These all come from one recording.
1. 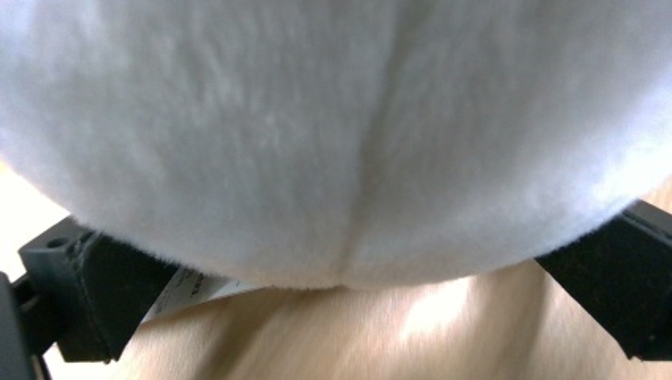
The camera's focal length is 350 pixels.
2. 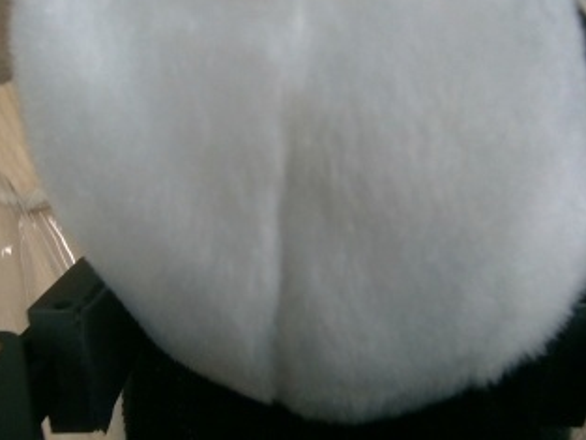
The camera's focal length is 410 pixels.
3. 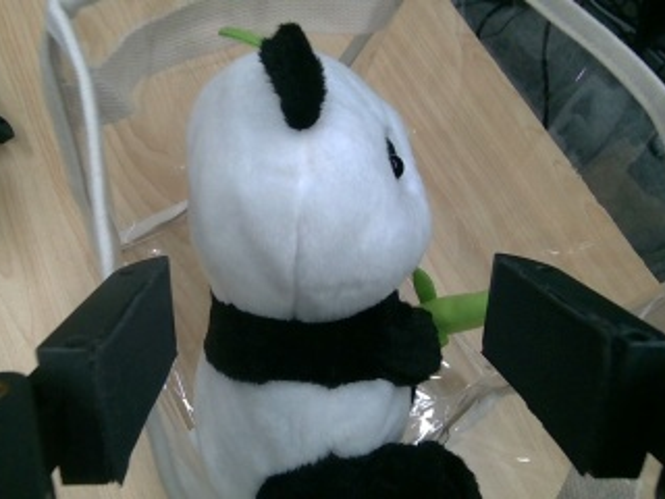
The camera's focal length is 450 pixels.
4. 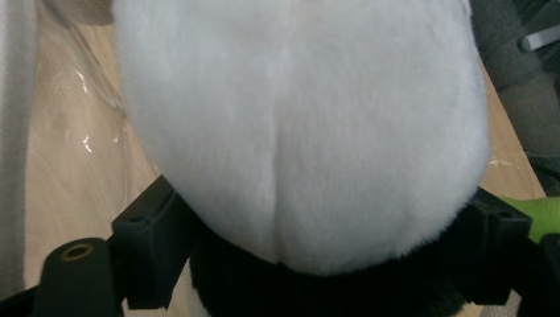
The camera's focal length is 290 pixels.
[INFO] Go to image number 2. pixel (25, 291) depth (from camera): 234 mm
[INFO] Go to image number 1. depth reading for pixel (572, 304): 91 mm
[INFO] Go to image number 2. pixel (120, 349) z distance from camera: 72 mm
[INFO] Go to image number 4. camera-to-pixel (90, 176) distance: 241 mm
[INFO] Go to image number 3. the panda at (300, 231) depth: 149 mm
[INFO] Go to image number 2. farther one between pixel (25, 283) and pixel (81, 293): pixel (25, 283)
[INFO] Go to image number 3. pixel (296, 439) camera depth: 167 mm
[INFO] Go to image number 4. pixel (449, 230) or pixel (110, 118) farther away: pixel (110, 118)
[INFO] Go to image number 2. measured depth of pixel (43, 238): 243 mm
